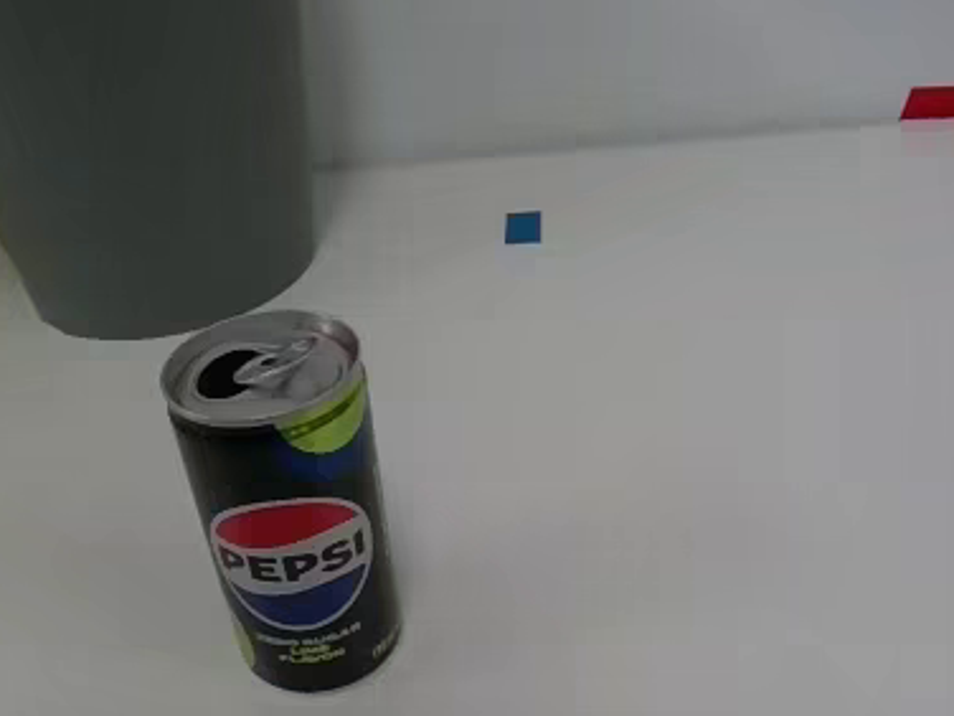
Question: Before the grasp: does the small black aluminium can at (277, 440) fit within a 2 centimeters grip aperture? (yes/no)
Answer: no

Question: depth of the gray bin at (112, 21)
Give it in cm.
Answer: I'd estimate 38.6 centimeters.

Question: I'd like the distance from the camera to the small black aluminium can at (277, 440). Give it in cm.
Answer: Roughly 23.9 centimeters.

Question: real length of the small black aluminium can at (277, 440), in cm?
Answer: Roughly 11.1 centimeters.

Question: How long would a straight line from the gray bin at (112, 21) to the small black aluminium can at (277, 440) be, in cm?
Answer: Estimated: 23.8 centimeters.

